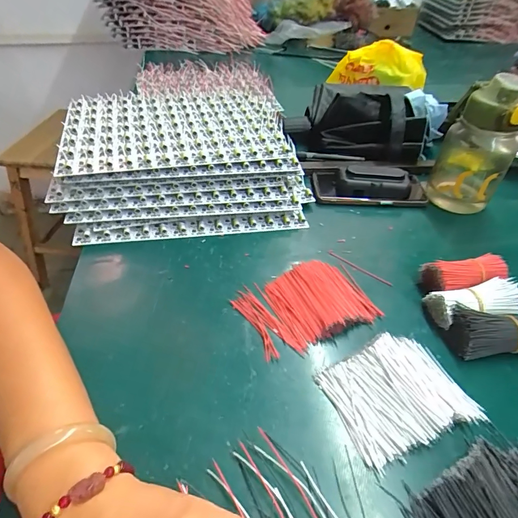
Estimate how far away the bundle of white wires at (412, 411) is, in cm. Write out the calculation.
Edge pixels: (362, 460), (469, 396)
Real span ≈ 10.6 cm
Apparent span = √((469 - 362)² + (460 - 396)²) = 125 px
Focal length ≈ 370 px
Depth = focal length × real span / apparent span = 370 × 10.6 / 125 = 31.4 cm
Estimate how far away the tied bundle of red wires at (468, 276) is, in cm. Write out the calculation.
Edge pixels: (418, 279), (508, 267)
Real span ≈ 10.1 cm
Apparent span = √((508 - 418)² + (279 - 267)²) = 91 px
Depth = focal length × real span / apparent span = 370 × 10.1 / 91 = 41.1 cm
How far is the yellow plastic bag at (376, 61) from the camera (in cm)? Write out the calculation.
Edge pixels: (333, 68), (426, 75)
Real span ≈ 18.6 cm
Apparent span = √((426 - 333)² + (75 - 68)²) = 93 px
Depth = focal length × real span / apparent span = 370 × 18.6 / 93 = 74.0 cm
